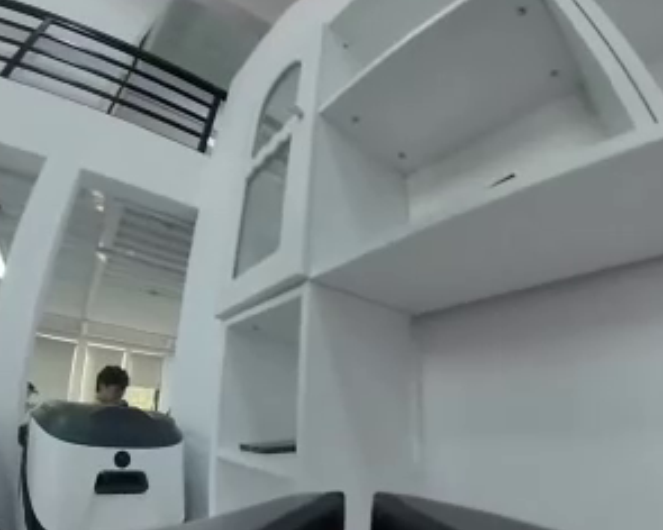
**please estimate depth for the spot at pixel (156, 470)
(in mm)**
890

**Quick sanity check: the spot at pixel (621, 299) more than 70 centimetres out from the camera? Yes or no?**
No

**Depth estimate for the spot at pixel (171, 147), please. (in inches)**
84.9

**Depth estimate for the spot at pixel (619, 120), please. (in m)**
0.250

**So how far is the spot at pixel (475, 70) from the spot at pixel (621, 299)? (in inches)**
15.0

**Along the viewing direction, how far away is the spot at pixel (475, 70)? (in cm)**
46.0

